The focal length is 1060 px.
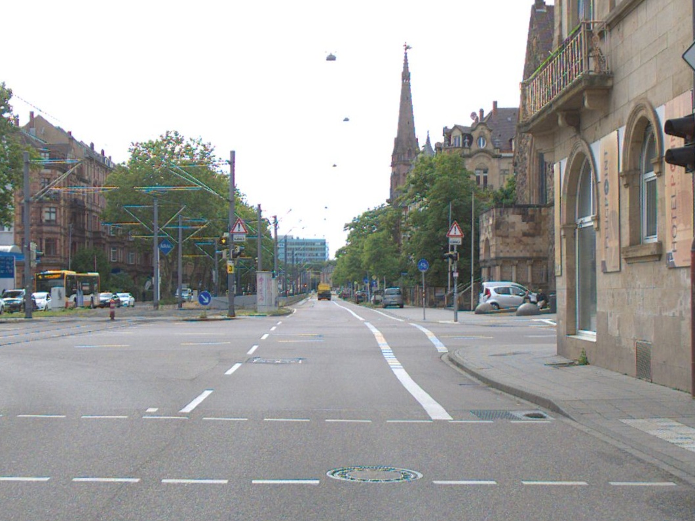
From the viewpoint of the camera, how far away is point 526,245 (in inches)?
2846

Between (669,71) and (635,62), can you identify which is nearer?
(669,71)

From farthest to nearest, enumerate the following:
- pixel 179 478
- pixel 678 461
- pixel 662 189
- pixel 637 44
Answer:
pixel 637 44
pixel 662 189
pixel 678 461
pixel 179 478

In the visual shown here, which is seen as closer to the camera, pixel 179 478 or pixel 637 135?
pixel 179 478

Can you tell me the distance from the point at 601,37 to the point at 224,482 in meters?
12.8

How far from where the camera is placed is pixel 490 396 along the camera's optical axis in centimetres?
1514

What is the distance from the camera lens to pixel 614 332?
1769 centimetres

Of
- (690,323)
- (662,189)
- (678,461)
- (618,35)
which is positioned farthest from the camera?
(618,35)

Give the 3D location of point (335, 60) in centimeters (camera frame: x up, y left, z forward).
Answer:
(670, 44, 3725)

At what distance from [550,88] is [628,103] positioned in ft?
12.0

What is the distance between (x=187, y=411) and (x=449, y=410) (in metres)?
3.24

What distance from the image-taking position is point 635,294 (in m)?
16.6

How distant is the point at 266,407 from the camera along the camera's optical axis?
43.9 feet

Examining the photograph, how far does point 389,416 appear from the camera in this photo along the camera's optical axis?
1245cm

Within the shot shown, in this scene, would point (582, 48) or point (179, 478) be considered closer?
point (179, 478)

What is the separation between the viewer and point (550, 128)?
877 inches

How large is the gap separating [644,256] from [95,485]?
1047 cm

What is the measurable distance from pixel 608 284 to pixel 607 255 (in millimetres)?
477

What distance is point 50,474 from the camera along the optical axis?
27.0ft

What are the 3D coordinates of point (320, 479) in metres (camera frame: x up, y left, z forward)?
(-1.61, 0.21, 8.11)

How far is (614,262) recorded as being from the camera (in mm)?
17676

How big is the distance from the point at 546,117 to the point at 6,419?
12.7m

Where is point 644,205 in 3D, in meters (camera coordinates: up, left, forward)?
(0.82, -4.69, 16.75)
